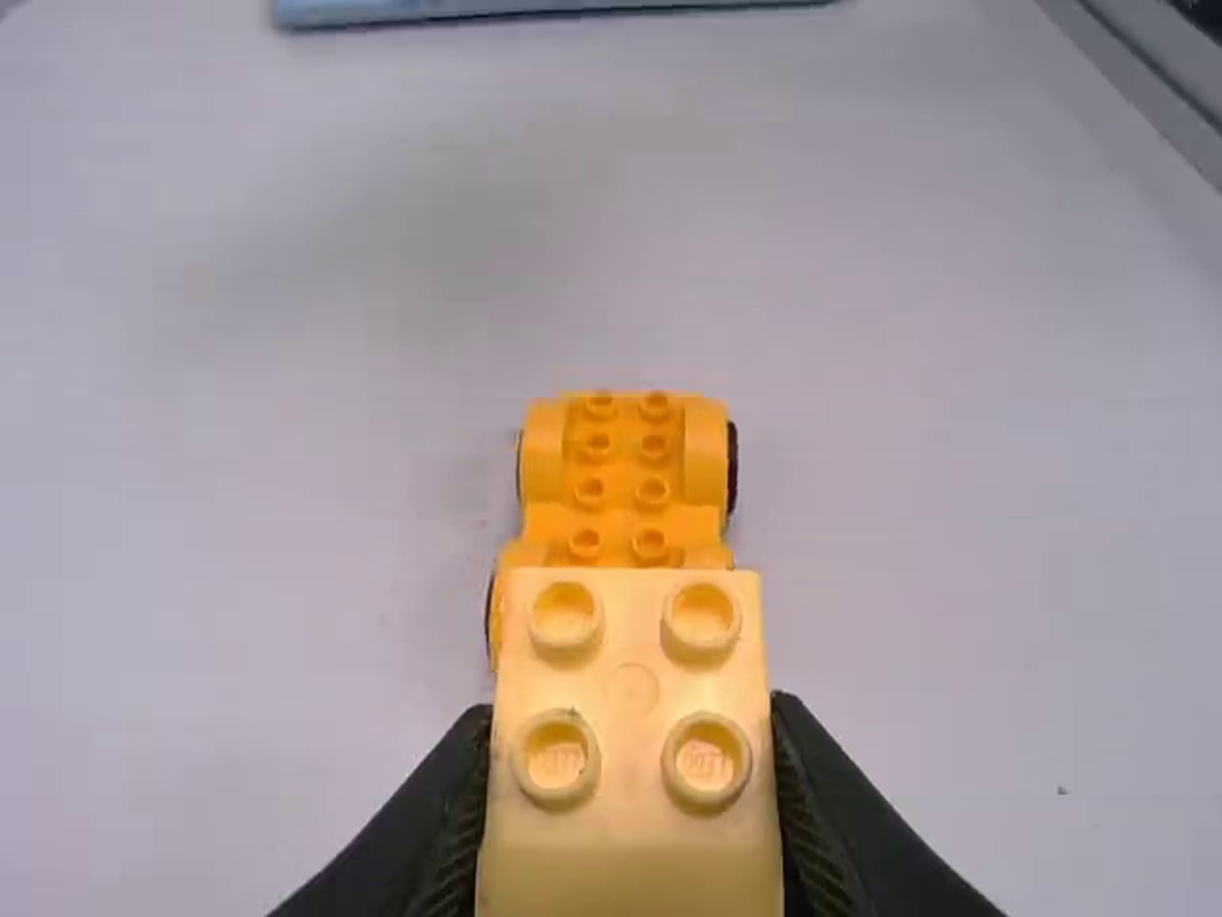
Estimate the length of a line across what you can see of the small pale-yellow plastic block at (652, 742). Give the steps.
Real span ≈ 3.0 cm
Endpoints: (493, 742), (770, 742)
Span in pixels = 770 − 493 = 277 px
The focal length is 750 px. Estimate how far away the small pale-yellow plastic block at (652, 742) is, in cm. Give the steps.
Distance from the camera = focal length × real span / span in pixels = 750 × 3.0 / 277 = 8.1 cm
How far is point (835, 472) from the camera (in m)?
0.225
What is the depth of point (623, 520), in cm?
19.1
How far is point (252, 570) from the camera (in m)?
0.212
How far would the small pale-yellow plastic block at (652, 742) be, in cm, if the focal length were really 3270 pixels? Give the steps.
Distance from the camera = focal length × real span / span in pixels = 3270 × 3.0 / 277 = 35.4 cm
